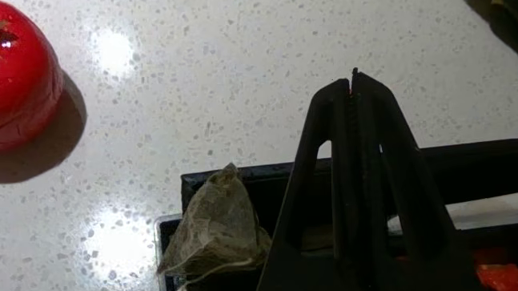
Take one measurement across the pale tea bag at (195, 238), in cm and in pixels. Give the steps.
Physical size ≈ 3.9 cm
Edges: (162, 254), (254, 210)
Size in pixels = √((254 − 162)² + (254 − 210)²) = 102 px
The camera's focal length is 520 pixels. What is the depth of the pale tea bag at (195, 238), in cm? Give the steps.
Depth = focal length × physical size ÷ size in pixels = 520 × 3.9 ÷ 102 = 19.9 cm
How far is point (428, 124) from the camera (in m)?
0.345
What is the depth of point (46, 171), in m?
0.295
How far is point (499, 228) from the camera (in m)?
0.231
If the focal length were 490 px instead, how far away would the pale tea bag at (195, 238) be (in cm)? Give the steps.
Depth = focal length × physical size ÷ size in pixels = 490 × 3.9 ÷ 102 = 18.7 cm
